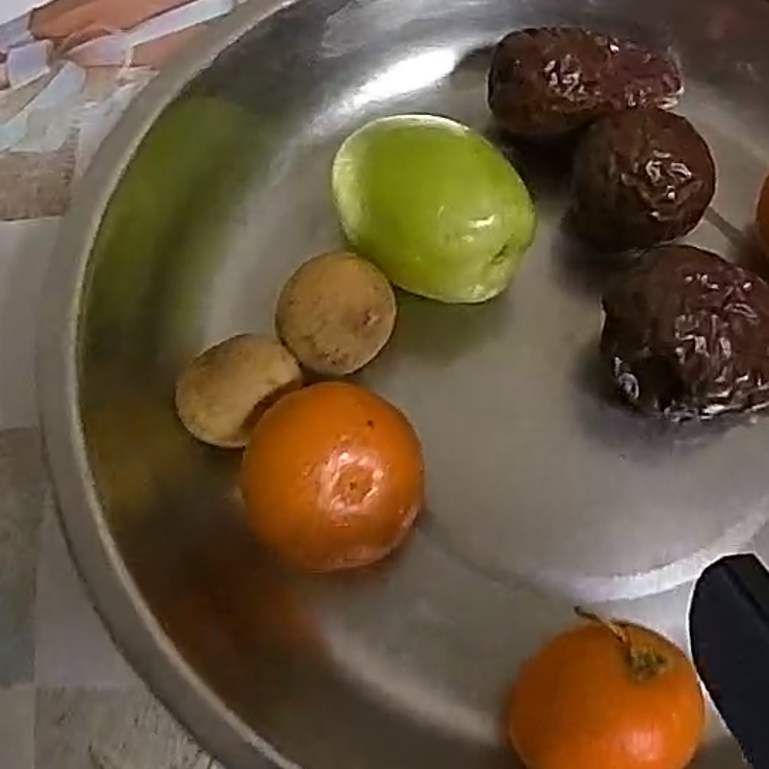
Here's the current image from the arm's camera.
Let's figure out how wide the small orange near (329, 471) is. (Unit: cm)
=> Just about 3.5 cm.
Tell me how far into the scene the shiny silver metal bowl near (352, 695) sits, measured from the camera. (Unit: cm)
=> It's roughly 16.1 cm from the lens.
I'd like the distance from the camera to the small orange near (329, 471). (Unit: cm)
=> Roughly 16.0 cm from the viewpoint.
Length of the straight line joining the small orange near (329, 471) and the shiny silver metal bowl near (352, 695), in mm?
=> Straight line: 46 mm.
